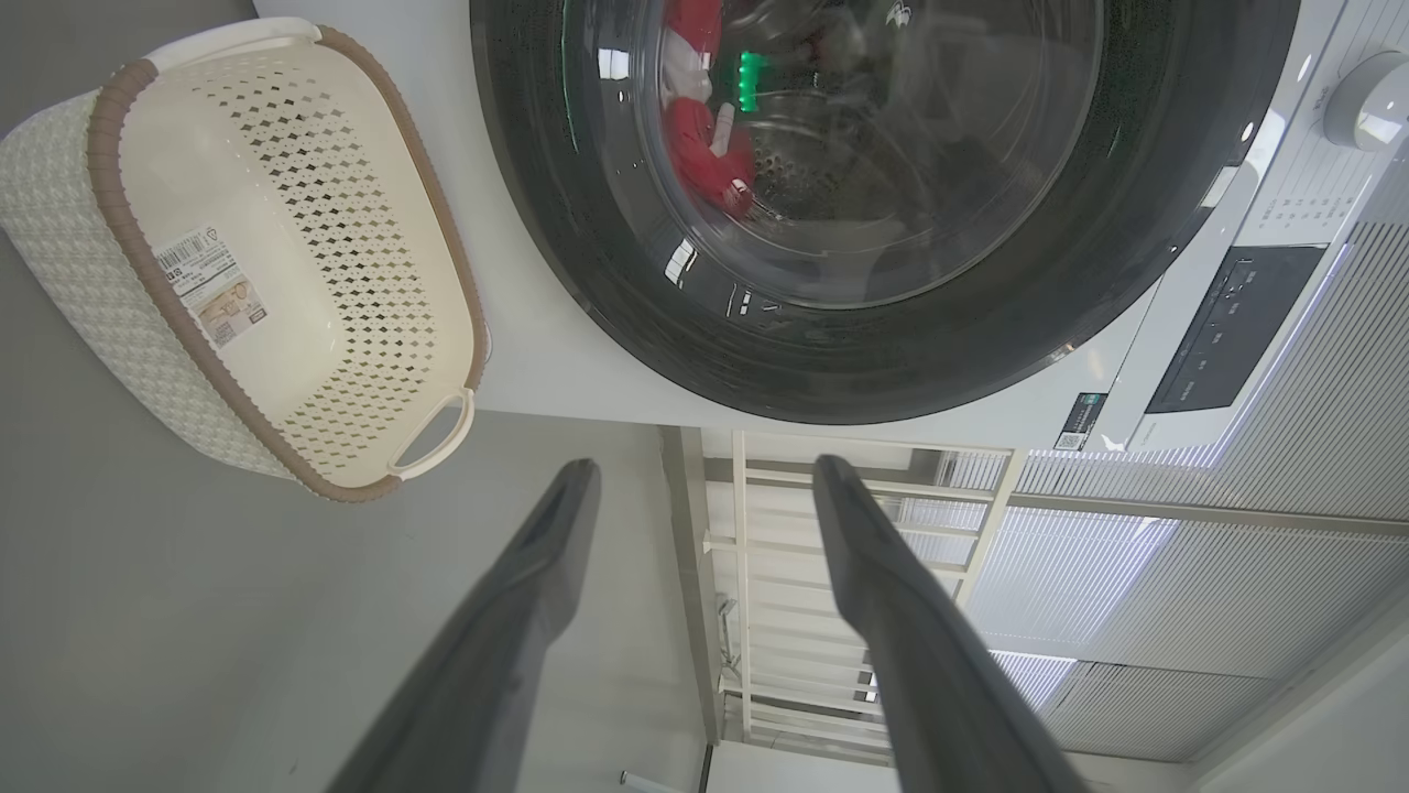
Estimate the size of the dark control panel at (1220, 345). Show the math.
Physical size ≈ 14.7 cm
Edge pixels: (1181, 411), (1279, 246)
Size in the image = sqrt((1279 - 1181)^2 + (411 - 246)^2) = 192 px
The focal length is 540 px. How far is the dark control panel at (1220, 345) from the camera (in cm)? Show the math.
Distance from the camera = focal length * physical size / size in the image = 540 * 14.7 / 192 = 41.3 cm
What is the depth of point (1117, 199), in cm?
33.6
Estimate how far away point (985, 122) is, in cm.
38.5
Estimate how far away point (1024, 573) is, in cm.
187.1
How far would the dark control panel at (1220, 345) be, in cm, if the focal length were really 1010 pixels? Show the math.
Distance from the camera = focal length * physical size / size in the image = 1010 * 14.7 / 192 = 77.3 cm
